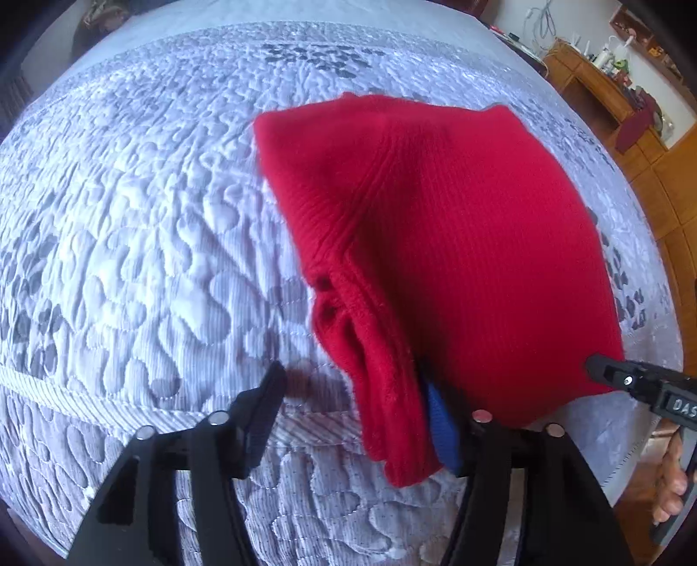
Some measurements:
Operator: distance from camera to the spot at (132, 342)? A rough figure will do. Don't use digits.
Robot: Eleven centimetres
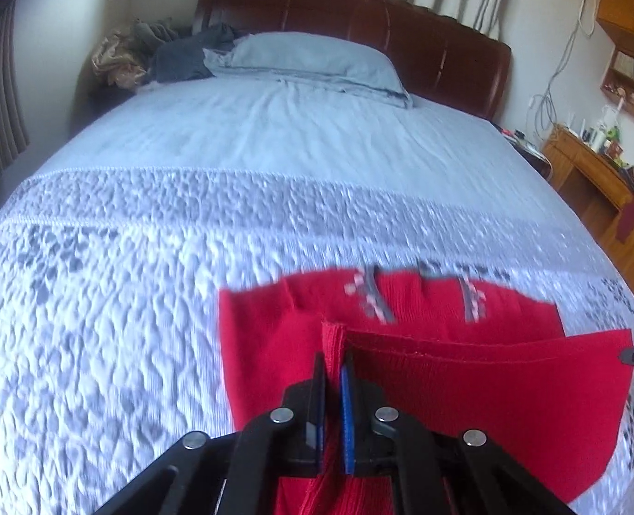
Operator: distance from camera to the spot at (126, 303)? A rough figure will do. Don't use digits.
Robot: Twenty-five centimetres
